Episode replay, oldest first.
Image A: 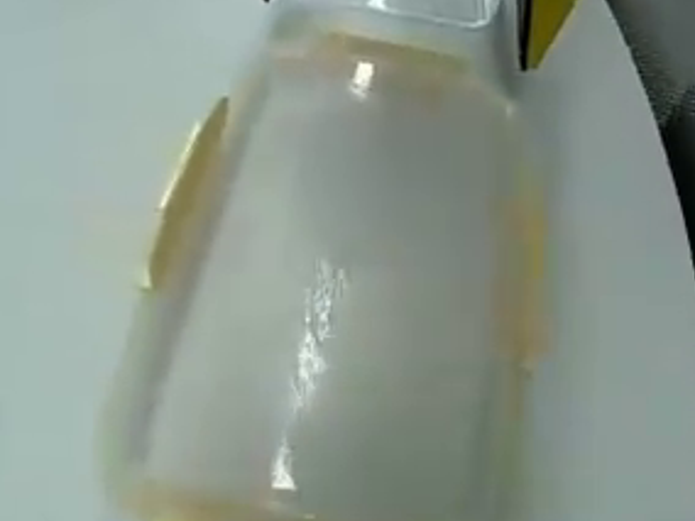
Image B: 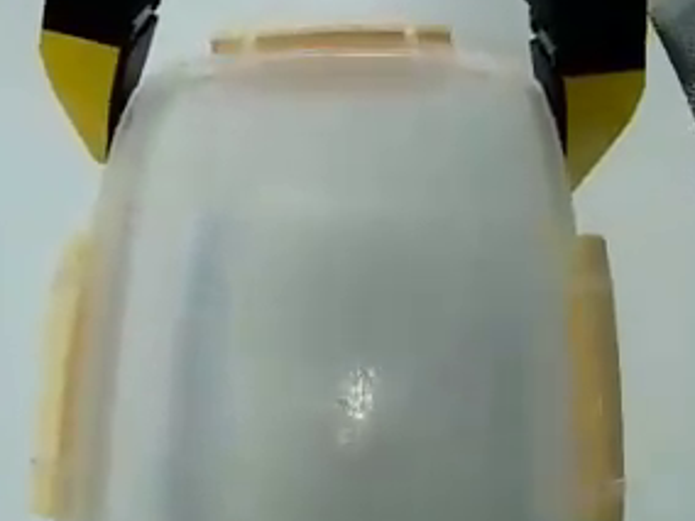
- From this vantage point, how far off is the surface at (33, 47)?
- 24.6 centimeters.
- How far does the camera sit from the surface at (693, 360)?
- 16.0 centimeters.
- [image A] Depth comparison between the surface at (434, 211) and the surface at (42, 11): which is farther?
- The surface at (42, 11).
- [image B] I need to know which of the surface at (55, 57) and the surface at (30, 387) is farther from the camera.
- The surface at (30, 387).
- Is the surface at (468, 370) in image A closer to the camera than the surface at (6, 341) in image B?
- Yes.
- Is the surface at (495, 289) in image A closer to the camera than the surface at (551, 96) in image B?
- No.
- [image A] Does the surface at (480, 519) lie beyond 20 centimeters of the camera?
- No.
